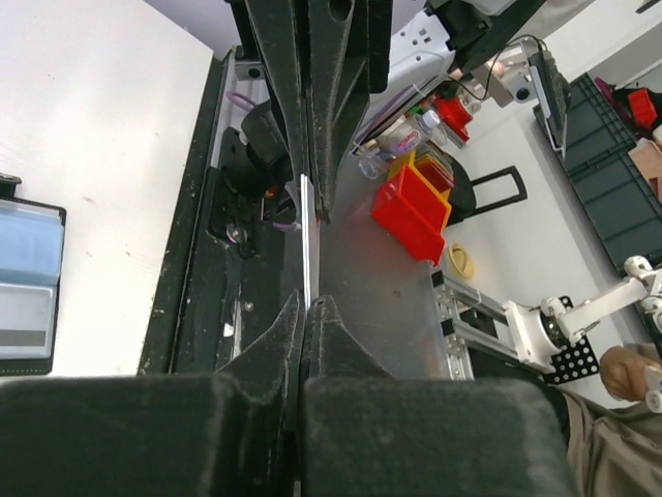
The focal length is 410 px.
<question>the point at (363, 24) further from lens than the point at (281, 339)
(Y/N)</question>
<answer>Y.</answer>
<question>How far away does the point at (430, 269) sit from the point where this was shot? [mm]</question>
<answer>~859mm.</answer>
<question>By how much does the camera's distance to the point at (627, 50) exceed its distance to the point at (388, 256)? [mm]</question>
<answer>~1492mm.</answer>
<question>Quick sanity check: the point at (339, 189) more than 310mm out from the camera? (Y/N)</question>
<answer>Y.</answer>
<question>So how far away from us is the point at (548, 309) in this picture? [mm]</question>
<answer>~970mm.</answer>
